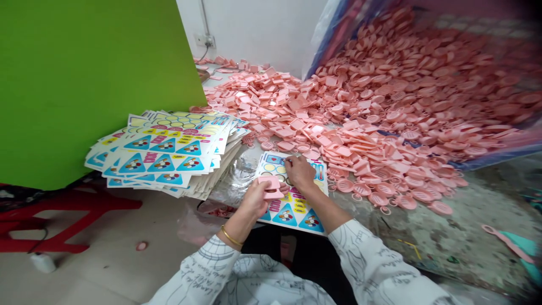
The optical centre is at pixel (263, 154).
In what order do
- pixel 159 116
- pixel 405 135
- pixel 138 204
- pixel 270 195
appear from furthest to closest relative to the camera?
pixel 138 204 → pixel 405 135 → pixel 159 116 → pixel 270 195

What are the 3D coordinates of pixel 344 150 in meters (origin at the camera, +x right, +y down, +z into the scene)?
(0.286, -0.017, 0.475)

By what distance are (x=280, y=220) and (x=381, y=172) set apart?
0.406 m

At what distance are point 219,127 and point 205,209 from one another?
669 mm

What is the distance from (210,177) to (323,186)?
12.98 inches

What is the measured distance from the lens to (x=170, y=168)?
307mm

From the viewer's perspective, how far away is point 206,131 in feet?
1.316

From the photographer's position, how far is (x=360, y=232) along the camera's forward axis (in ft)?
0.825

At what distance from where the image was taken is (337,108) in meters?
0.637

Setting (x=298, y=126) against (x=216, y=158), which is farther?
(x=298, y=126)

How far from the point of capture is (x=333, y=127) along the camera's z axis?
65.5cm

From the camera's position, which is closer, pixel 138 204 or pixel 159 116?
pixel 159 116

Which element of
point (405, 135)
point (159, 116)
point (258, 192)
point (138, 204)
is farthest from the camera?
point (138, 204)

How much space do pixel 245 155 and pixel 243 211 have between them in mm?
252

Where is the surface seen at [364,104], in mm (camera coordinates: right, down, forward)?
(480, -311, 639)

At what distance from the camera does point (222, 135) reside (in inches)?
15.41

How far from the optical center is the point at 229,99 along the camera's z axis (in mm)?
652

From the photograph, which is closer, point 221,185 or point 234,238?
point 234,238

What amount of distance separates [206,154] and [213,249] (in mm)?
243

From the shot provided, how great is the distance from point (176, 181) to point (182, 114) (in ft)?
1.091

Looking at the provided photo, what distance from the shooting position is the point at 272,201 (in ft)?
1.165

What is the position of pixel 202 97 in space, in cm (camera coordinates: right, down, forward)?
(-26.1, -32.4, 57.6)

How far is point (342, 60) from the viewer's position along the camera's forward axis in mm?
638
